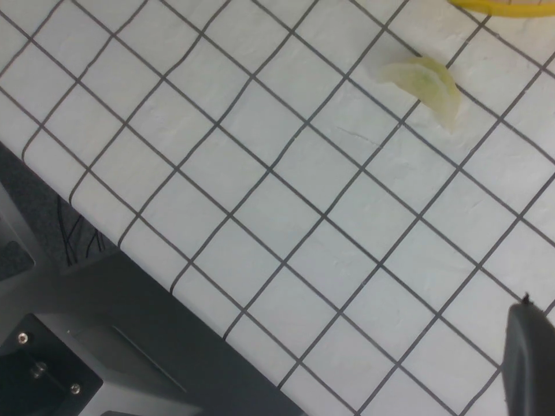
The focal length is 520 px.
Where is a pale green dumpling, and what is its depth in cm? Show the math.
Location: (424, 84)
Edge pixels: (396, 62), (460, 108)
Size in the image = √((460 - 396)² + (108 - 62)²) = 79 px
True size ≈ 5.0 cm
Distance from the camera = focal length × true size / size in the image = 520 × 5.0 / 79 = 32.9 cm
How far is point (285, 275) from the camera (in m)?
0.345
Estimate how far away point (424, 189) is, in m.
0.339
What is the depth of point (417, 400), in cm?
32.8
